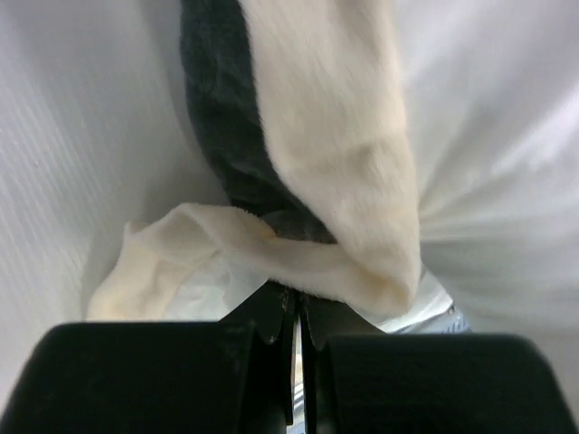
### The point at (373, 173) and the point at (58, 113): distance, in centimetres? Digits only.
14.1

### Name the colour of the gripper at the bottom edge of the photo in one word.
Black

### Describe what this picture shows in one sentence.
A close-up of a gripper's tips at a folded strip of soft cream fabric, with dark material beside it and pale cloth around.

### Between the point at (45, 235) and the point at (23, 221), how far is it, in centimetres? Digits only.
1.1

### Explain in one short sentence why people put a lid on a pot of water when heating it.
A lid traps heat so the water boils faster.

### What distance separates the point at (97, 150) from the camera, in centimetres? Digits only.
16.9

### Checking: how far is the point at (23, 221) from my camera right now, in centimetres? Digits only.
16.1

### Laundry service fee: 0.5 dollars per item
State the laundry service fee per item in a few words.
0.5 dollars per item

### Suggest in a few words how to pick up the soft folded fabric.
Pinch a raised fold gently

